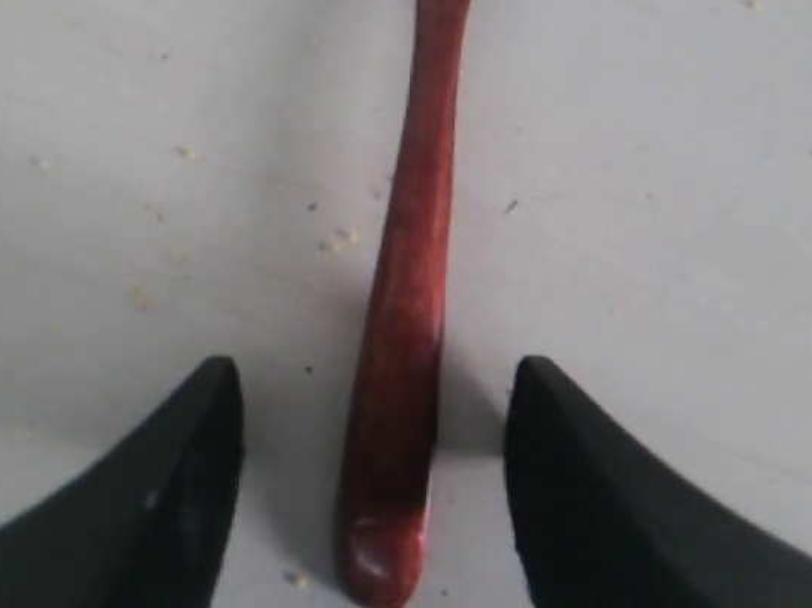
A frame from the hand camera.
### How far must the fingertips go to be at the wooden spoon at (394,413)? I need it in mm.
5

